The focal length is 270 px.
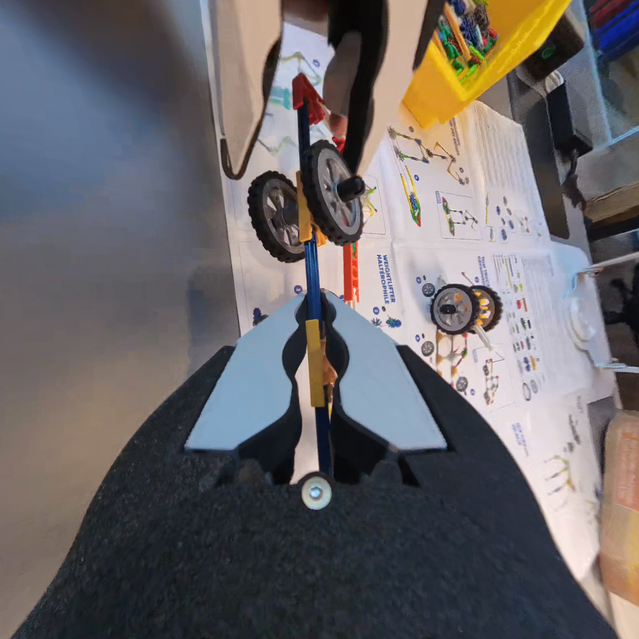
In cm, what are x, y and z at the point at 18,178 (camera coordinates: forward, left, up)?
(13.6, 15.2, 7.1)

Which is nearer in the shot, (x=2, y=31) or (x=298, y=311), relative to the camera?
(x=298, y=311)

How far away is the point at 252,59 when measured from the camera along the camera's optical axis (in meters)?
0.094

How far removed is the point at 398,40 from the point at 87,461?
0.791 feet

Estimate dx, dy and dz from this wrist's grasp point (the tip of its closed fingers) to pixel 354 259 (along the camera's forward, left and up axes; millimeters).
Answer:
(16, -22, 23)

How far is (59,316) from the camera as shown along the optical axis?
136 mm

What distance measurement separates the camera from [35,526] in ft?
0.399

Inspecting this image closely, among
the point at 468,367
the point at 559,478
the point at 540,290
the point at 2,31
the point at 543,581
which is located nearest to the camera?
the point at 543,581

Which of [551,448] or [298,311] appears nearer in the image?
[298,311]

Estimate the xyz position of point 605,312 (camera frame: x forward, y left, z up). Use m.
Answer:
(1.572, -1.677, 0.040)

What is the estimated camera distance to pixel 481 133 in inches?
13.05

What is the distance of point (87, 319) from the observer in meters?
0.140

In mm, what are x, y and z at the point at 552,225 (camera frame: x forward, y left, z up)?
(398, -347, 140)

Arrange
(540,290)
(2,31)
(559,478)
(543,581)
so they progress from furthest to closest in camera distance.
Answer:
(540,290) > (559,478) > (2,31) > (543,581)

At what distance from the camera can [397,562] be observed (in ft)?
0.141

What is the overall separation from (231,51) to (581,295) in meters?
0.514

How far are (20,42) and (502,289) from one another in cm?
42.7

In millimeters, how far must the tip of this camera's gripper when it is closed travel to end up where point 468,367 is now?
198

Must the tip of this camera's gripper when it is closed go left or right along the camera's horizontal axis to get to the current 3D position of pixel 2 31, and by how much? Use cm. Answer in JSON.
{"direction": "left", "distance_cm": 16.6}

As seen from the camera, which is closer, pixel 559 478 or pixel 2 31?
pixel 2 31

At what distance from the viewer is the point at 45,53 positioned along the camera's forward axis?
14.7cm

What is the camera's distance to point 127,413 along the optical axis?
5.60 inches

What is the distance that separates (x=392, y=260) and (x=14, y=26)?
0.271m

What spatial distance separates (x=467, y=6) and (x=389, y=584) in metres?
0.581

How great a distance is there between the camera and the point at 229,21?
8.8cm

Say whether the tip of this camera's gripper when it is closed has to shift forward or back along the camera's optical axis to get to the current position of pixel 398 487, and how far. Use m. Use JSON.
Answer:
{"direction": "back", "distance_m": 0.100}
